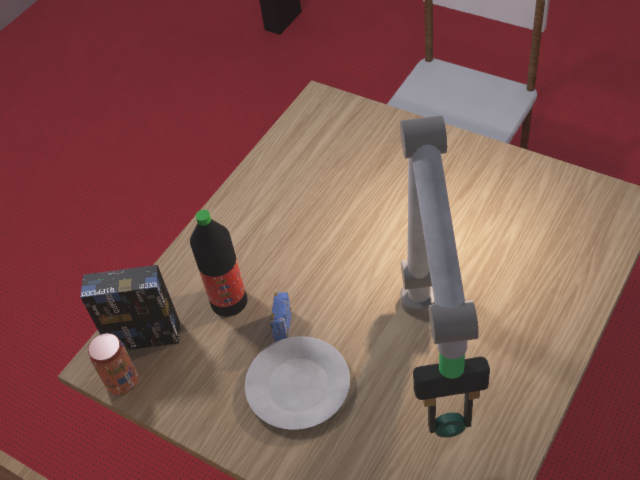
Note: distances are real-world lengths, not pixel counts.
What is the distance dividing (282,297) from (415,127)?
63.2 centimetres

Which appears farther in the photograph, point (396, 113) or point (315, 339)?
point (396, 113)

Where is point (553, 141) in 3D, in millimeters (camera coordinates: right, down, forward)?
(916, -386, 3418)

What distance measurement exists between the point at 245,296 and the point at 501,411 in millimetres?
633

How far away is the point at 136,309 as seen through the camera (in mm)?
1877

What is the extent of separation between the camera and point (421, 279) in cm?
188.4

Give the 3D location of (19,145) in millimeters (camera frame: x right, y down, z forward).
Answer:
(-1278, -402, 3706)

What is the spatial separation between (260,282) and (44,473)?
115.3 cm

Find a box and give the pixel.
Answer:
(280, 316)

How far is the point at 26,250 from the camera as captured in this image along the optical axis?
3323 mm

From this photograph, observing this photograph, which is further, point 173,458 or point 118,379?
point 173,458

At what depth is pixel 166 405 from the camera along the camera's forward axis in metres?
1.89

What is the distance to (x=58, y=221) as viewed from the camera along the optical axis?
340.3 cm

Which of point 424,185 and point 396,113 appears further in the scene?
point 396,113

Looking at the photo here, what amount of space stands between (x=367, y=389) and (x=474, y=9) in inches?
58.76

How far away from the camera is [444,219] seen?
1445mm

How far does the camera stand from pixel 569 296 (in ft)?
6.46

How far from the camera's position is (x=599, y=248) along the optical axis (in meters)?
2.05
